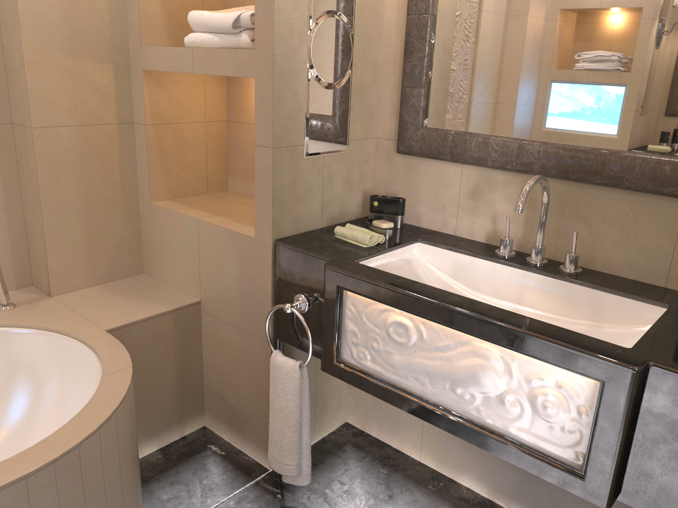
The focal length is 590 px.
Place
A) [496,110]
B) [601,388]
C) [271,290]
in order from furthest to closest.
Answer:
[271,290]
[496,110]
[601,388]

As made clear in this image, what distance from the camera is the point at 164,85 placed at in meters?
2.17

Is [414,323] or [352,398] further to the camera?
[352,398]

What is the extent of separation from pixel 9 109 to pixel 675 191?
206 cm

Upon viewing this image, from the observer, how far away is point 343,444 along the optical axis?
7.33ft

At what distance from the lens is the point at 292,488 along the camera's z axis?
1.99m

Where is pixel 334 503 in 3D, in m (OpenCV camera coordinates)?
(-0.02, 0.82, 1.93)

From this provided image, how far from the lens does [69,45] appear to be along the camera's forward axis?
1.96 m

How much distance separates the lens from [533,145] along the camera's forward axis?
5.52 ft

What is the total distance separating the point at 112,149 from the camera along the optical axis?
215 centimetres

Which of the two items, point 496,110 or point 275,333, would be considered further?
point 275,333

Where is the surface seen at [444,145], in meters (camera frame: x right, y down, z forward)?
(0.34, -0.35, 1.87)

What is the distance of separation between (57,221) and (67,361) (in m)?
0.52

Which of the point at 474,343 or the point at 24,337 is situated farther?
the point at 24,337

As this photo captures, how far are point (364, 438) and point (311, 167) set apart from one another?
1.09 metres

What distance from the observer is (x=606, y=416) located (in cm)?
118

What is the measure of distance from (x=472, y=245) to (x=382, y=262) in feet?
1.00

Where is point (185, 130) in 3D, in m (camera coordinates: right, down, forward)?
(-0.60, -0.48, 2.28)

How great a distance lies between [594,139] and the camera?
5.19ft

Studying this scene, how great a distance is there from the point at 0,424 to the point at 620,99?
2067mm

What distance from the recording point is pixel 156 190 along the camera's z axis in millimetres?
2249

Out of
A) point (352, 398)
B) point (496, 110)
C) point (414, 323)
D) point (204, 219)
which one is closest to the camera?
point (414, 323)

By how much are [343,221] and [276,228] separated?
1.05 ft
